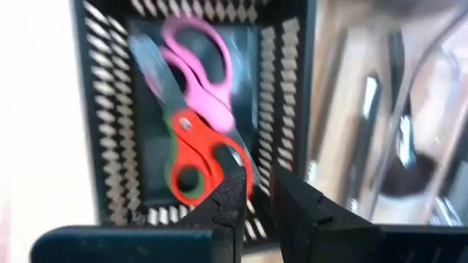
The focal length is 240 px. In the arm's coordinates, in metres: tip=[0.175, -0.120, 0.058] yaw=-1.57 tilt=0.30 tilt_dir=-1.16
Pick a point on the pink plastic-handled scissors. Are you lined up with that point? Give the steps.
Pink plastic-handled scissors: at (207, 93)
Where the gripper would land: (228, 144)
Error right in the picture ≈ -0.013 m
Error up in the picture ≈ 0.034 m
Picture right, in the arm's axes = (cos(yaw), sin(yaw)) = (cos(-1.57), sin(-1.57)) = (0.001, -1.000)
Picture up, in the arm's axes = (-sin(yaw), cos(yaw)) = (1.000, 0.001)
Move = error right · picture right + error up · picture up = -0.013 · (0.001, -1.000) + 0.034 · (1.000, 0.001) = (0.034, 0.013) m
Target = tip + move = (0.175, -0.120) + (0.034, 0.013) = (0.209, -0.107) m
Distance to move = √(0.034² + 0.013²) = 0.036 m
Lined up (within 0.02 m)? 0.036 ≥ 0.02, so no
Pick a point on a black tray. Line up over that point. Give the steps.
Black tray: at (281, 19)
Where the gripper would land: (228, 144)
Error right in the picture ≈ 0.028 m
Error up in the picture ≈ 0.077 m
Picture right, in the arm's axes = (cos(yaw), sin(yaw)) = (cos(-1.57), sin(-1.57)) = (0.001, -1.000)
Picture up, in the arm's axes = (-sin(yaw), cos(yaw)) = (1.000, 0.001)
Move = error right · picture right + error up · picture up = 0.028 · (0.001, -1.000) + 0.077 · (1.000, 0.001) = (0.077, -0.028) m
Target = tip + move = (0.175, -0.120) + (0.077, -0.028) = (0.252, -0.148) m
Distance to move = √(0.077² + (-0.028)²) = 0.082 m
Lined up already (within 0.02 m)? 0.082 ≥ 0.02, so no
